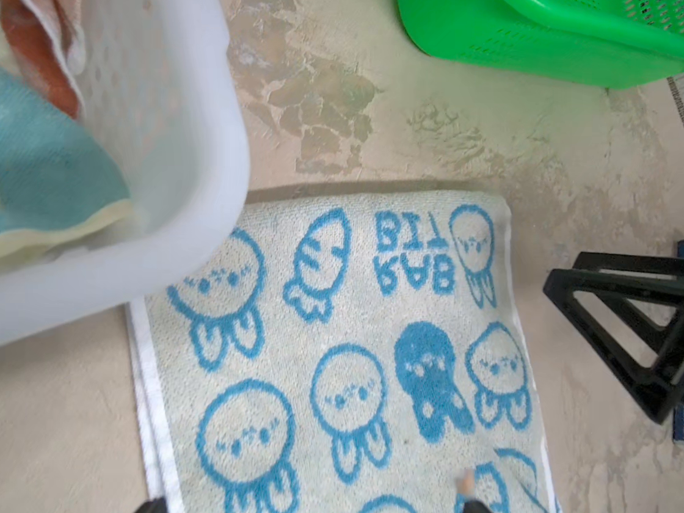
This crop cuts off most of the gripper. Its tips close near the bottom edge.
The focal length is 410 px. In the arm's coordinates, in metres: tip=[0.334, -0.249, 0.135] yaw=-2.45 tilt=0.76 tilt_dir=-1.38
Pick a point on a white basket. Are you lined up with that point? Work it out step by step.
White basket: at (164, 120)
Spot straight below the gripper: (208, 401)
Offset right in the image ≈ -0.034 m
Offset up in the image ≈ 0.094 m
Image right, in the arm's axes = (cos(yaw), sin(yaw)) = (cos(-2.45), sin(-2.45)) = (-0.770, -0.638)
Image up, in the arm's axes = (-sin(yaw), cos(yaw)) = (0.638, -0.770)
Move = offset right × image right + offset up × image up = -0.034 × (-0.770, -0.638) + 0.094 × (0.638, -0.770) = (0.086, -0.051) m
New position = tip + move = (0.334, -0.249) + (0.086, -0.051) = (0.420, -0.300) m
Length of the move = √(0.086² + (-0.051)²) = 0.100 m
Lined up (within 0.02 m)? 0.100 ≥ 0.02, so no
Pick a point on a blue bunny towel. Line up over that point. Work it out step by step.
Blue bunny towel: at (335, 374)
Spot straight below the gripper: (208, 401)
Offset right in the image ≈ 0.072 m
Offset up in the image ≈ 0.008 m
Image right, in the arm's axes = (cos(yaw), sin(yaw)) = (cos(-2.45), sin(-2.45)) = (-0.770, -0.638)
Image up, in the arm's axes = (-sin(yaw), cos(yaw)) = (0.638, -0.770)
Move = offset right × image right + offset up × image up = 0.072 × (-0.770, -0.638) + 0.008 × (0.638, -0.770) = (-0.050, -0.052) m
New position = tip + move = (0.334, -0.249) + (-0.050, -0.052) = (0.284, -0.301) m
Length of the move = √((-0.050)² + (-0.052)²) = 0.072 m
Lined up before moving (within 0.02 m)? 0.072 ≥ 0.02, so no
